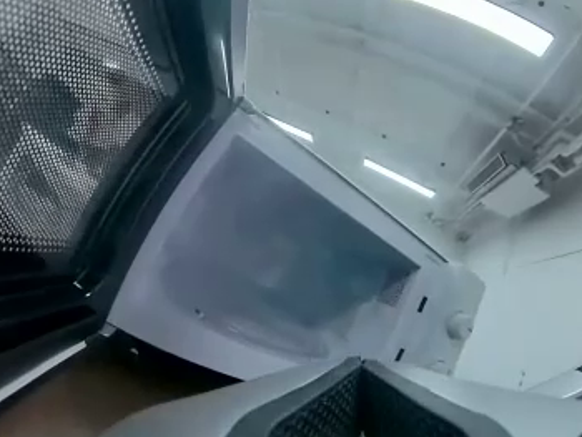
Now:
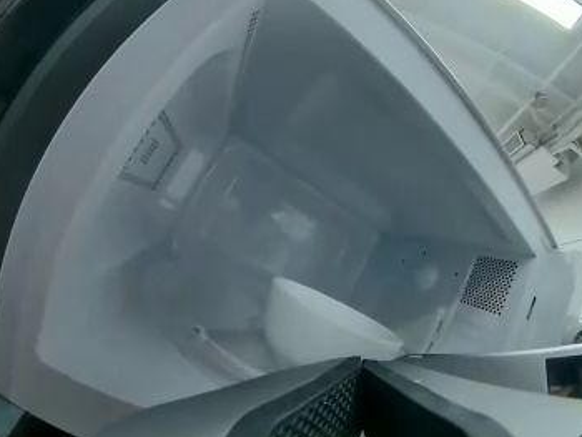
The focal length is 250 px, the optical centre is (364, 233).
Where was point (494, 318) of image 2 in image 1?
[391, 309]
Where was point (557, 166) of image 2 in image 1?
[539, 186]
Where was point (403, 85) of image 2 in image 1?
[301, 180]
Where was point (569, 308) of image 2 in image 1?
[454, 305]
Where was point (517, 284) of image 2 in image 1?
[407, 287]
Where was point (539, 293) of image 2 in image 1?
[430, 294]
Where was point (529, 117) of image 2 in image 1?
[510, 139]
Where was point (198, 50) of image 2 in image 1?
[206, 174]
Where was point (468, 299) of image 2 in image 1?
[380, 297]
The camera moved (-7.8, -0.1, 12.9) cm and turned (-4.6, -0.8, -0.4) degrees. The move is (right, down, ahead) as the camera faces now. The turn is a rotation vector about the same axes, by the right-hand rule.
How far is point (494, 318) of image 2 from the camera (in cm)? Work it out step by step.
In image 1: (391, 309)
Lens distortion: too large to triangulate
Depth by eye ≈ 21.0 cm
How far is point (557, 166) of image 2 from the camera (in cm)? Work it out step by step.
In image 1: (539, 186)
Lens distortion: too large to triangulate
Depth by eye ≈ 231.3 cm
